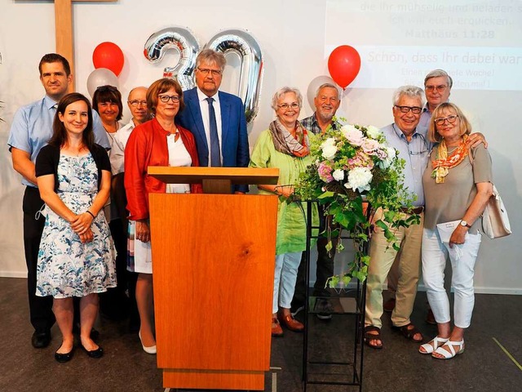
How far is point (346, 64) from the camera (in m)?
3.842
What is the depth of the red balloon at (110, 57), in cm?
393.0
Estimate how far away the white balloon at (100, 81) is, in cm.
370.1
